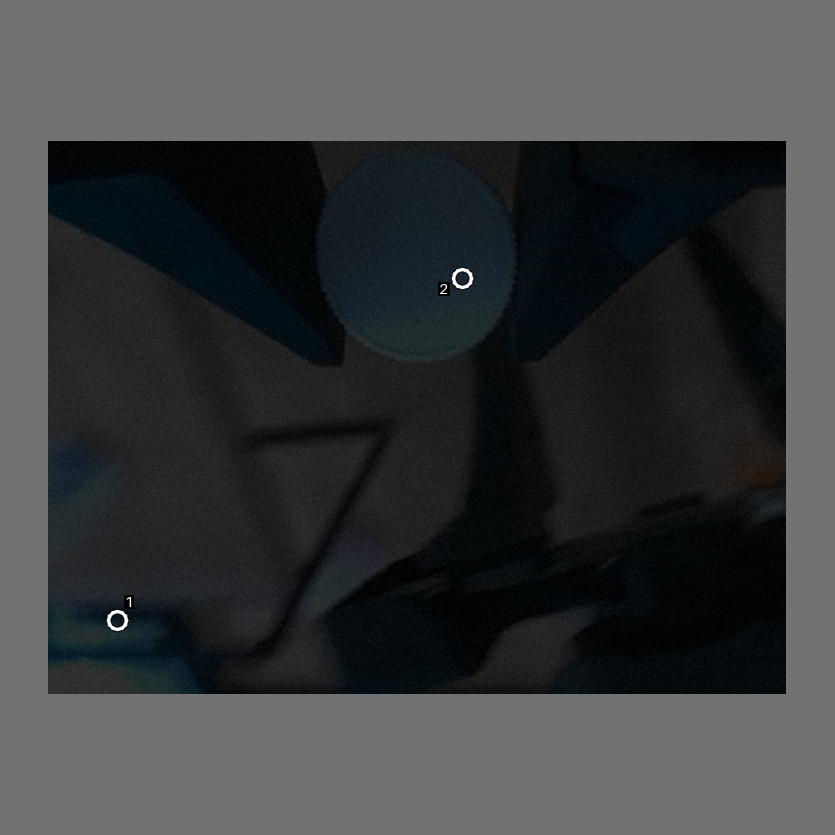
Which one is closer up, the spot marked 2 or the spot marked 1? spot marked 2
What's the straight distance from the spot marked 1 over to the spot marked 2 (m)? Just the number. 0.539
